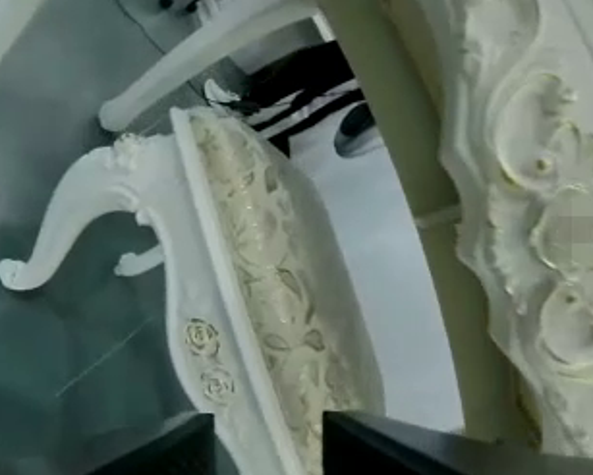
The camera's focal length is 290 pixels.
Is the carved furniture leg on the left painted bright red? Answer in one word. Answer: No
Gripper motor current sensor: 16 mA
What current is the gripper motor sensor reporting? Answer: It reads 16 mA.
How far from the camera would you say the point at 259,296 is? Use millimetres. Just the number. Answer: 162
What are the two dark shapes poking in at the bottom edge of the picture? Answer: They look like the dark fingers of the gripper holding the camera.
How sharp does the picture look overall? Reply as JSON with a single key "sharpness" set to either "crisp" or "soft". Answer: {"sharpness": "soft"}
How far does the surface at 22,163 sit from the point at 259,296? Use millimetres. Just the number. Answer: 536
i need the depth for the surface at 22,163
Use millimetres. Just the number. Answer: 386
